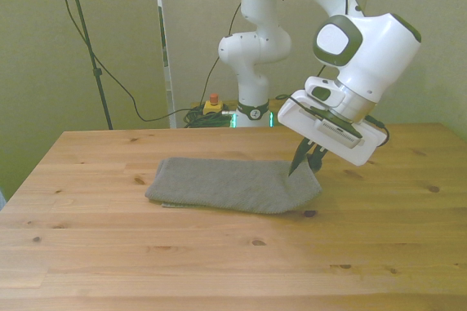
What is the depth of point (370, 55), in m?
0.537
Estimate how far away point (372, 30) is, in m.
0.541
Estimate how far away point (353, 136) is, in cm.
62.0
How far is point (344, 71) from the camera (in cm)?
57.9
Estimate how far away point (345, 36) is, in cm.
56.0
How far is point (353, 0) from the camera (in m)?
0.686
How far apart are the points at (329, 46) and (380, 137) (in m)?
0.197
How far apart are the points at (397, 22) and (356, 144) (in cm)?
22.1
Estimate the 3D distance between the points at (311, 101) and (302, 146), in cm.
10.2
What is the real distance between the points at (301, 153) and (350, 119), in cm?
12.3
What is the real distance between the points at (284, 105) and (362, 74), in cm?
14.5
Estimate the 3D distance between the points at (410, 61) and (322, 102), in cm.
15.1
